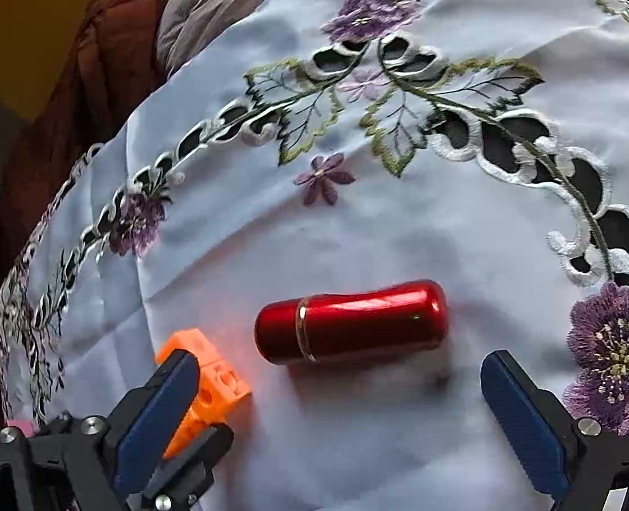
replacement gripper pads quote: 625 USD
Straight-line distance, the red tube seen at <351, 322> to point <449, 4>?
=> 198 millimetres
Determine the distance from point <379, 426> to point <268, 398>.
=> 51 millimetres
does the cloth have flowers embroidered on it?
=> Yes, there are purple flowers embroidered on the cloth.
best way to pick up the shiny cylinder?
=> Grip gently across its middle, it may roll.
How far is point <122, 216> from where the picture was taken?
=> 231 millimetres
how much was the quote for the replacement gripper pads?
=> The quote for the replacement gripper pads was 625 USD.
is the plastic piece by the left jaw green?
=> No, the plastic piece by the left jaw is orange.
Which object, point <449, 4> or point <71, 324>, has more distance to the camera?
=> point <71, 324>
